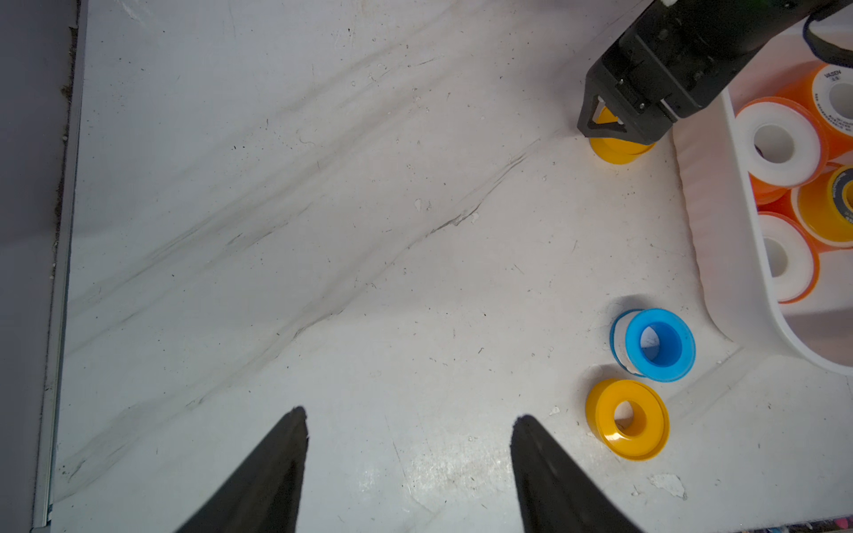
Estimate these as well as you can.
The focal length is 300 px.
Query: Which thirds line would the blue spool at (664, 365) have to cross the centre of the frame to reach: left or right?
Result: left
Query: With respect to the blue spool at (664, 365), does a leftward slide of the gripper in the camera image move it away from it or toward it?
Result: away from it
